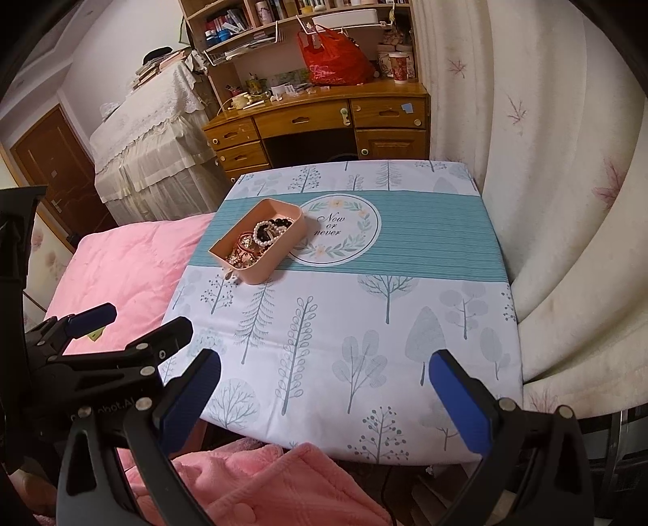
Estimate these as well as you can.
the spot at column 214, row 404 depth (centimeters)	32.5
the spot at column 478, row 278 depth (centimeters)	35.3
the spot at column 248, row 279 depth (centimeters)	42.8
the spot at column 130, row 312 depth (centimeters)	66.1
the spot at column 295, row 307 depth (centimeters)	39.7
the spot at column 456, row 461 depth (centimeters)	21.7
